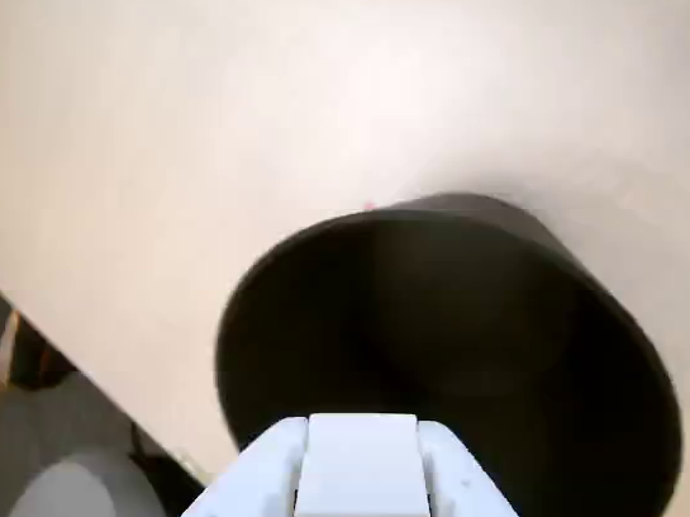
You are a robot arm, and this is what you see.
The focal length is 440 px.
Operator: Distance of the surface at [337, 300] from the lens in cm?
Robot: Roughly 23.1 centimeters
Operator: Distance of the surface at [479, 188] from the lens in cm?
Robot: Roughly 21.0 centimeters
Operator: Distance of the surface at [510, 328] from the lens in cm?
Robot: Roughly 22.7 centimeters
Operator: Distance of the surface at [420, 384] from the lens in cm?
Robot: Roughly 25.0 centimeters
Operator: Distance of the surface at [432, 229] from the lens in cm?
Robot: Roughly 22.3 centimeters
Operator: Distance of the surface at [471, 306] from the lens in cm?
Robot: Roughly 22.9 centimeters
